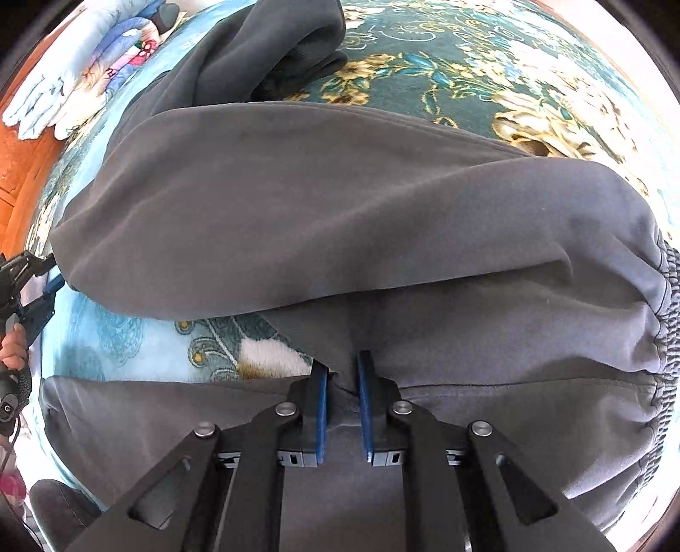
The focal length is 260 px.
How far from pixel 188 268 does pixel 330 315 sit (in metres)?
0.077

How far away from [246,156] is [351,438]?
151 mm

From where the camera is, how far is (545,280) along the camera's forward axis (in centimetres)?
10.1

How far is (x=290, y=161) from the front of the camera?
12.0 cm

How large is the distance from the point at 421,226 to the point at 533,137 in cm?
17.0

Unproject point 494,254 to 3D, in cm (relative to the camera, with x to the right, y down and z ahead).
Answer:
(7.0, -1.6, 9.9)

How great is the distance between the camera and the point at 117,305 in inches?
4.91

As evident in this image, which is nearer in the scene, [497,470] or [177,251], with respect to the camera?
[497,470]

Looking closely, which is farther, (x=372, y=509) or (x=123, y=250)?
(x=123, y=250)

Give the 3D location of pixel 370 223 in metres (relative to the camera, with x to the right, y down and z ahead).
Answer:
(0.014, -0.028, 0.106)

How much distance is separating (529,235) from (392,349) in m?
0.085

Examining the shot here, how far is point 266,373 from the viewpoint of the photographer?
12.0 cm

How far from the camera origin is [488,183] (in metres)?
0.094

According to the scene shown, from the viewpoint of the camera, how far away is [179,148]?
4.79 inches

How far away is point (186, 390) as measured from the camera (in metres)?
0.121

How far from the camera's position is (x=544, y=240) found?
9.4cm

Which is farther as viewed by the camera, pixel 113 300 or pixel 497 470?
pixel 113 300

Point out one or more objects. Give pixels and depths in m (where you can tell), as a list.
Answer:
- grey sweatpants (340,204): 0.113 m
- gathered waistband (663,322)
- dark garment (272,46)
